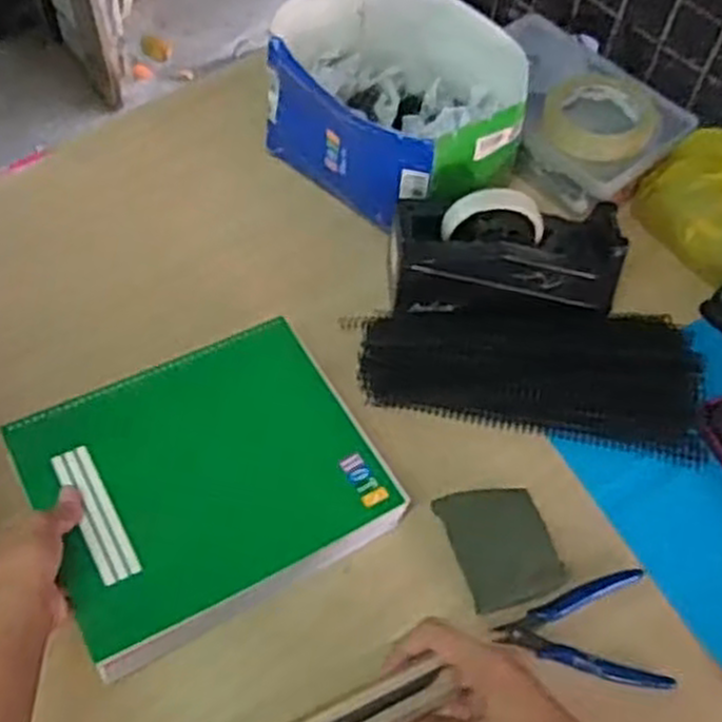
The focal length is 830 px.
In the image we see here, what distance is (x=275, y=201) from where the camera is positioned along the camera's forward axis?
867mm

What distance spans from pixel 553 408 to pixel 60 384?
17.41 inches

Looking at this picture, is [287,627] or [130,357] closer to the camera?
[287,627]

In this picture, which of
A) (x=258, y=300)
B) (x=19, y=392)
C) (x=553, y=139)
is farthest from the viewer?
(x=553, y=139)

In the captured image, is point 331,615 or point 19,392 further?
point 19,392

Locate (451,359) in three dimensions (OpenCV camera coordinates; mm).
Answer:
(85, -1, 801)

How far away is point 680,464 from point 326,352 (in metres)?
0.318

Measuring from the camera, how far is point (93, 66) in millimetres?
2381

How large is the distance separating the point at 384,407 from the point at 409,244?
5.72 inches

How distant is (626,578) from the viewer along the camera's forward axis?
659mm

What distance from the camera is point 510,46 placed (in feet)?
2.655

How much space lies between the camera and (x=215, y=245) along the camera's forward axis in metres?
0.818

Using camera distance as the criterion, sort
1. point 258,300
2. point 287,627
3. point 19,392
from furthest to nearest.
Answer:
point 258,300
point 19,392
point 287,627

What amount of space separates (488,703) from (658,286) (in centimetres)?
49.3

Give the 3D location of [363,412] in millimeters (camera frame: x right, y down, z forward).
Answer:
(0, 45, 727)

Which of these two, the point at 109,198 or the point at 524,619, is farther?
the point at 109,198

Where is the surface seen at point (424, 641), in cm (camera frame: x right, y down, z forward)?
(3.8, 17.2, 51.3)

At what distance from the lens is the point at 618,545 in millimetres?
672

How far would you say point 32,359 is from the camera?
2.358 feet

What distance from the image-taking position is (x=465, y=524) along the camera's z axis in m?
0.664

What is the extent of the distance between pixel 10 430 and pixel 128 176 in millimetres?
364

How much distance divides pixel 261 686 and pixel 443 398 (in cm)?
30.7

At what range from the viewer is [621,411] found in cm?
75.5
